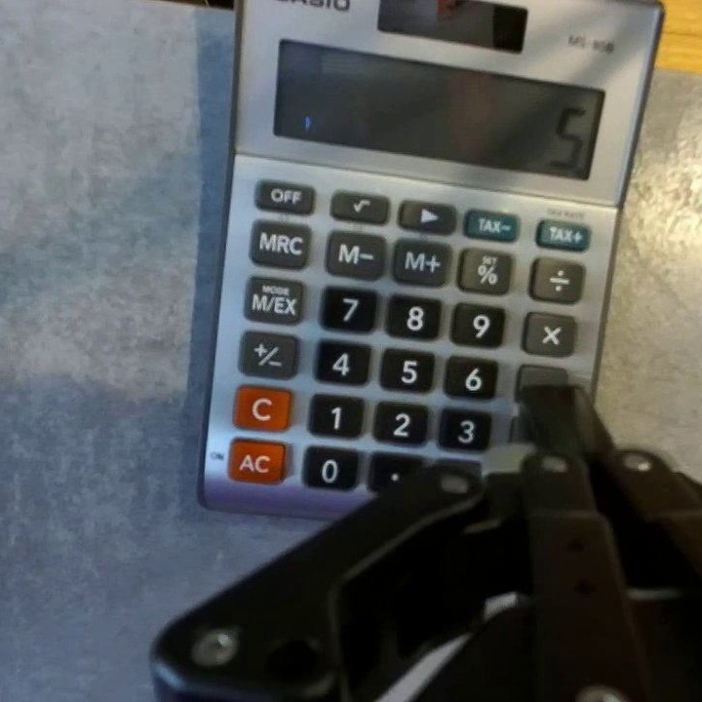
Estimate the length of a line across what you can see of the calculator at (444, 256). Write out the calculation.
Real span ≈ 10.1 cm
Endpoints: (225, 240), (611, 269)
Apparent span = √((611 - 225)² + (269 - 240)²) = 387 px
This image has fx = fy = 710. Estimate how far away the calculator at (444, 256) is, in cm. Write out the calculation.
Distance = focal length · real span / apparent span = 710 · 10.1 / 387 = 18.5 cm
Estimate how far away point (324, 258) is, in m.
0.184
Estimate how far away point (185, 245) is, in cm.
19.5
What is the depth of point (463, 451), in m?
0.193
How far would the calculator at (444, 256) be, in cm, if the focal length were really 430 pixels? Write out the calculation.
Distance = focal length · real span / apparent span = 430 · 10.1 / 387 = 11.2 cm
